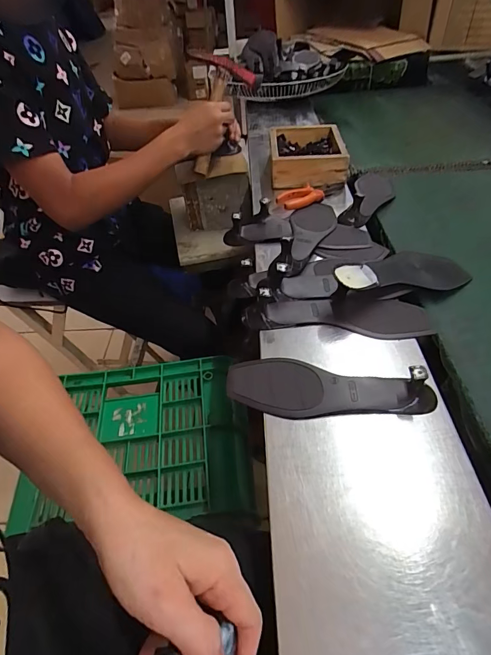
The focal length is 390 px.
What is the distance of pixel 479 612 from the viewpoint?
0.957 ft

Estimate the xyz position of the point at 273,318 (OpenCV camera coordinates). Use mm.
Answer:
(37, -12, 522)

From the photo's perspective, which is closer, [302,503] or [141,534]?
[141,534]

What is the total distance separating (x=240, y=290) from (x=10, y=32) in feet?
1.941

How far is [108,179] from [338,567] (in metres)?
0.702

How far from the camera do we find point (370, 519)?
0.342 meters

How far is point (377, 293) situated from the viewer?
0.546m

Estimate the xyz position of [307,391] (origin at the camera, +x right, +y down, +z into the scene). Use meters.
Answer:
(0.070, 0.071, 0.435)

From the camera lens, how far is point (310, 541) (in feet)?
1.102

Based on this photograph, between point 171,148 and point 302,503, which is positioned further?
point 171,148

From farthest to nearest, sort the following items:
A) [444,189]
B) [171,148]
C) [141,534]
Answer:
1. [444,189]
2. [171,148]
3. [141,534]

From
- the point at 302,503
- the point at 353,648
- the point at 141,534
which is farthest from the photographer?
the point at 302,503

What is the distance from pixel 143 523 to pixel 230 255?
709mm

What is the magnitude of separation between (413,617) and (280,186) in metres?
0.728

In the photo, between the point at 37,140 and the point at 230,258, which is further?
the point at 230,258

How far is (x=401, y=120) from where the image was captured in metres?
1.351

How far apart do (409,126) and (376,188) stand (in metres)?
0.693

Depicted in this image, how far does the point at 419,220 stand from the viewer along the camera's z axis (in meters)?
0.756

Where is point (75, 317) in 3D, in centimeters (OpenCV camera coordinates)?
(-73.8, -4.3, 167.6)

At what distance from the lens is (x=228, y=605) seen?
0.233 m

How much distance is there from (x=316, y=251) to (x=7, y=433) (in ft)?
1.608

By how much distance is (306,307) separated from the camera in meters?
0.537

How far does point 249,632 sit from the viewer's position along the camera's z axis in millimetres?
236
